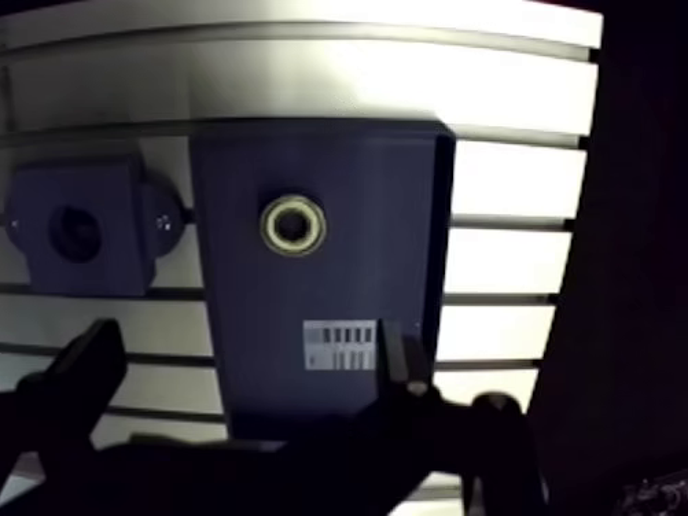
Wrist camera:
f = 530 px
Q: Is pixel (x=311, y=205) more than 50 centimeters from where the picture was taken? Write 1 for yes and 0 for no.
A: 0
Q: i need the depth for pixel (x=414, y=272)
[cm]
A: Its depth is about 29.3 centimeters.
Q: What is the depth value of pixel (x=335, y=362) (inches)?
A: Close to 12.5 inches.
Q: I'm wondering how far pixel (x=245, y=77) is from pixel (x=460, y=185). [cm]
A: Close to 12.7 centimeters.
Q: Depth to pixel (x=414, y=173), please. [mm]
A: 269 millimeters, roughly.
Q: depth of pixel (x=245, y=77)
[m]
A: It's roughly 0.251 meters from the lens.
